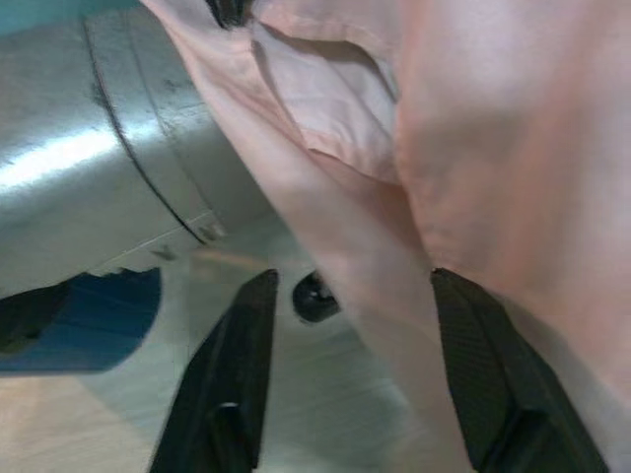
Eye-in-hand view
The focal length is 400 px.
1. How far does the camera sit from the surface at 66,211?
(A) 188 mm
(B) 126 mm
(B) 126 mm
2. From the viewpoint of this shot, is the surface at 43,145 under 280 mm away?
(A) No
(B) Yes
(B) Yes
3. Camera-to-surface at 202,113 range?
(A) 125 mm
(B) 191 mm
(A) 125 mm
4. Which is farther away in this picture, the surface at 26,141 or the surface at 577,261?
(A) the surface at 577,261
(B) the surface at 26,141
(B) the surface at 26,141
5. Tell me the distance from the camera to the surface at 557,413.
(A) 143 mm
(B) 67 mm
(B) 67 mm
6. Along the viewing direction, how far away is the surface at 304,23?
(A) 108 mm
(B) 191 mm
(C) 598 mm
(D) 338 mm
(A) 108 mm
